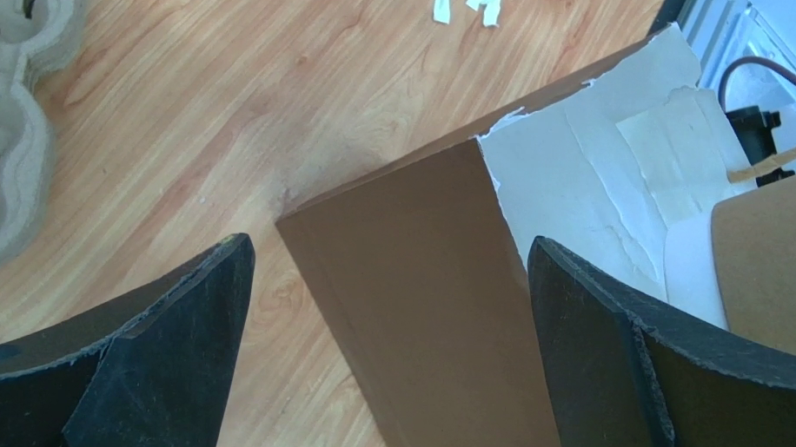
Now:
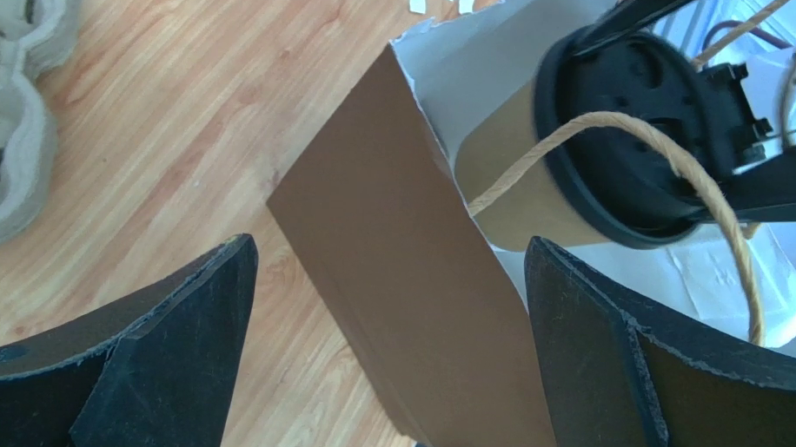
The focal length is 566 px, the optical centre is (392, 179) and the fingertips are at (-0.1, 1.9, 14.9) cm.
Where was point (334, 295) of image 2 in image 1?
[342, 324]
